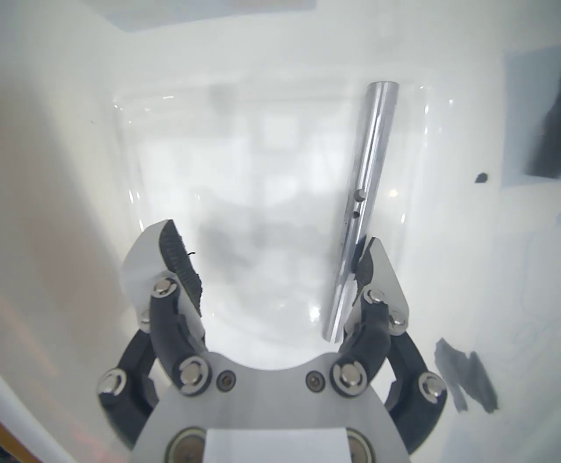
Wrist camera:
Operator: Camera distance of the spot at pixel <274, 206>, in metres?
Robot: 0.127
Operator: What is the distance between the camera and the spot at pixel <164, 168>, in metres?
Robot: 0.126
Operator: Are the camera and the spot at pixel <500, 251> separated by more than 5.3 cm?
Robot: Yes.
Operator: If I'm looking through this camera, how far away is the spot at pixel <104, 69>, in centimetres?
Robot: 11.0
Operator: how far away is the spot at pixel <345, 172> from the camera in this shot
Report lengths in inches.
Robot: 4.5
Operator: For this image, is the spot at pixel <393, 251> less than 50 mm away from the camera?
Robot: No.
